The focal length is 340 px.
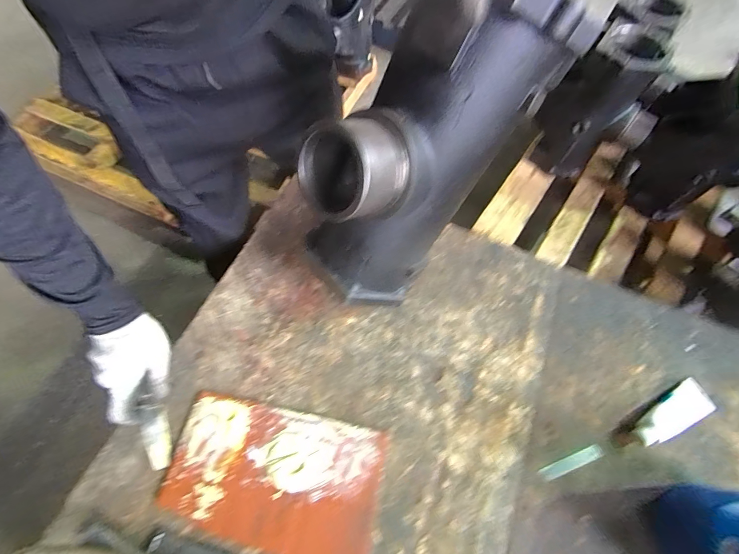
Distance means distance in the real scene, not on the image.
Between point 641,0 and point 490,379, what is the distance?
48.35 inches

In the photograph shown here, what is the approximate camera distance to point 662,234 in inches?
44.76

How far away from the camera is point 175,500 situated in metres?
0.469

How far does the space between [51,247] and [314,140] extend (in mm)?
278

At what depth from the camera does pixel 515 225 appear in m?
1.168

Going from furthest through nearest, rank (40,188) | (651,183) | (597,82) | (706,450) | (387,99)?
1. (651,183)
2. (597,82)
3. (706,450)
4. (387,99)
5. (40,188)

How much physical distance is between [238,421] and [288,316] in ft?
0.586

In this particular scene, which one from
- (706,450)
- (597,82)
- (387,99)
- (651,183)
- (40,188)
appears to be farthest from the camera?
(651,183)

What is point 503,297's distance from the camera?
2.037 ft

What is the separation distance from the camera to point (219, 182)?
0.593m

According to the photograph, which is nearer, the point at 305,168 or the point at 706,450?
the point at 305,168

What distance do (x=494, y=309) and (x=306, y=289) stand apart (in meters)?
0.340

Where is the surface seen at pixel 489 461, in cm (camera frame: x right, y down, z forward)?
(17.7, 27.3, 50.3)

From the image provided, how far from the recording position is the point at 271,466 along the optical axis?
1.601 feet

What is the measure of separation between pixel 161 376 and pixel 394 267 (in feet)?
1.108

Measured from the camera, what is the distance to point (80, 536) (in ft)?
1.455

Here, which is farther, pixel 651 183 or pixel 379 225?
pixel 651 183

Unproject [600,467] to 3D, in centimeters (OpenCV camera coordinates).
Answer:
(34.0, 28.1, 50.1)

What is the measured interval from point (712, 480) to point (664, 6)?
1.241m

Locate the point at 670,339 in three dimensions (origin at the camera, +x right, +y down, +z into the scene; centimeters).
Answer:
(51.4, 10.7, 58.1)

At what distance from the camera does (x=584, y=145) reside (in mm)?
1128

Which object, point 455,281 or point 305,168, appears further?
point 455,281

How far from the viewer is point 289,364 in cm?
55.9
